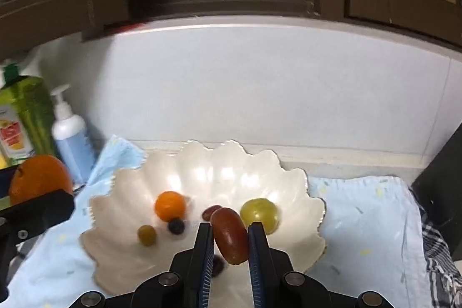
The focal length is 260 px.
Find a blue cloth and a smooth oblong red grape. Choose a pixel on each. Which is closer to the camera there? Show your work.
Blue cloth: pixel (360, 207), depth ≈ 34.4 cm
Smooth oblong red grape: pixel (230, 235), depth ≈ 11.4 cm
Depths: 11.4 < 34.4
Closer: smooth oblong red grape
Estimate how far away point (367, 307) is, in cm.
6.0
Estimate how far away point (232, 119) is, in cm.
38.8
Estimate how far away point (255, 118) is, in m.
0.383
